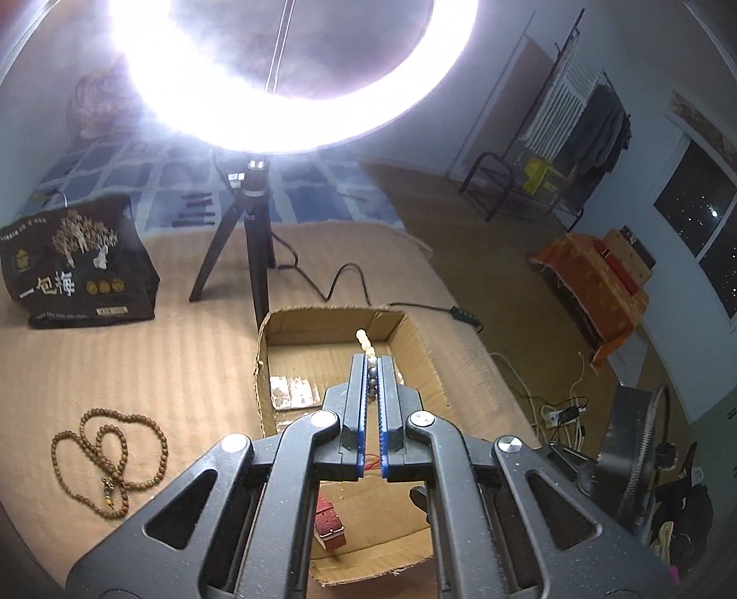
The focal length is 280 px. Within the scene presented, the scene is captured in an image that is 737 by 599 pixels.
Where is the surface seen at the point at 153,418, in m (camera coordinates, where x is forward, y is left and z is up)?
(0.203, 0.218, -0.128)

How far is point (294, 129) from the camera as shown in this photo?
185mm

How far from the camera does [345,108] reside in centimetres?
18.1

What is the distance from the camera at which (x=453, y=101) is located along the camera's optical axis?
1.486m

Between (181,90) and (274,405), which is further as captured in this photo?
(274,405)

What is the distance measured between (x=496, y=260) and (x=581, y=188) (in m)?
1.365

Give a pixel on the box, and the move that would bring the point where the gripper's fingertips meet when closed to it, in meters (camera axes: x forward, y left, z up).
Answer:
(414, 341), offset (0.188, -0.052, -0.022)

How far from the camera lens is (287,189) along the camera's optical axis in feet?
1.852

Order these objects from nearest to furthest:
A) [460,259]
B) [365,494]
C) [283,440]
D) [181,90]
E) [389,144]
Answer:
[283,440] → [181,90] → [365,494] → [460,259] → [389,144]

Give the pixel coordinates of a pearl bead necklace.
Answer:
[364, 341]

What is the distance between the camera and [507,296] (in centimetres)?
118.3

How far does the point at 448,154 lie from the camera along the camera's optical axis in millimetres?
1825

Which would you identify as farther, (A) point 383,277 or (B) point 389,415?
(A) point 383,277

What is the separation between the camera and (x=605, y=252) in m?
1.301

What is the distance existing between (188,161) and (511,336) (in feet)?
3.951

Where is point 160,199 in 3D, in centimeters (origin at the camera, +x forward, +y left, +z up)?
(41.9, 40.5, 17.7)

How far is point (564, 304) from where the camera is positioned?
4.350 feet

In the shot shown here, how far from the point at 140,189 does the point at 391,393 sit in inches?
24.62

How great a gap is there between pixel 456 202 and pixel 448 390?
1.590 m
